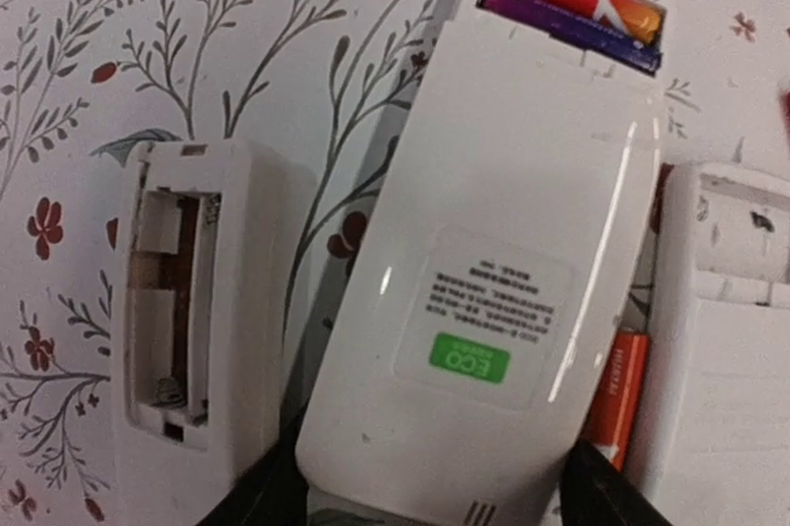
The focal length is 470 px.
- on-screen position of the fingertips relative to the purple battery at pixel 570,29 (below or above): below
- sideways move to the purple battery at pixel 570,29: 3.0 centimeters right
